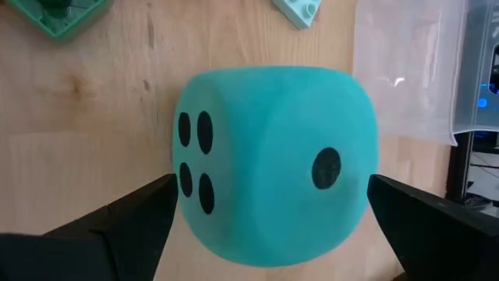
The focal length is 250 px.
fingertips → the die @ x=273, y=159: 2.7 cm
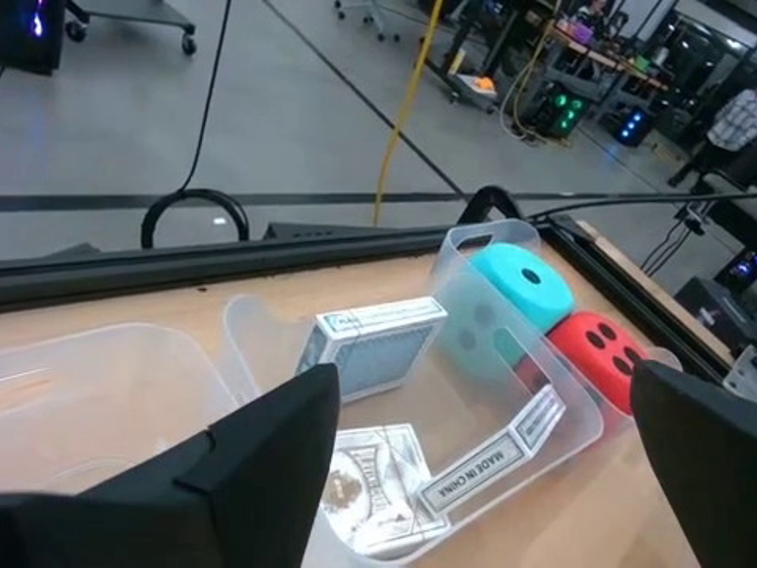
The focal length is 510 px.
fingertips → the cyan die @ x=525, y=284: 27.5 cm
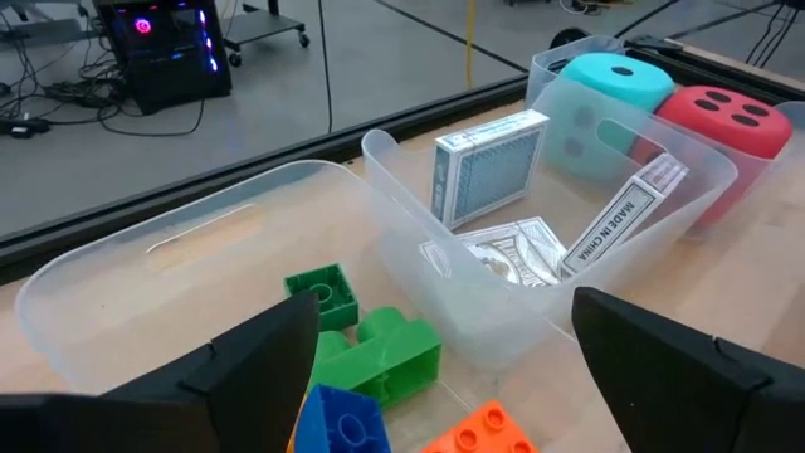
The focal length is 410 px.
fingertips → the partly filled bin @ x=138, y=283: 21.9 cm
